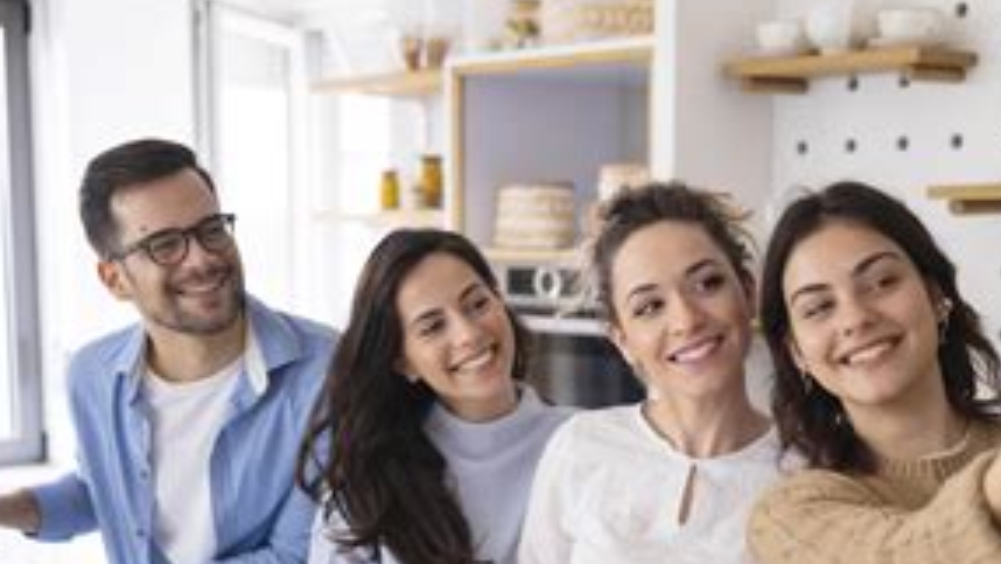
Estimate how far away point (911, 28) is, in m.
3.10
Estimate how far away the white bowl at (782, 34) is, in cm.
328.5
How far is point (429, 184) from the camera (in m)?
4.17
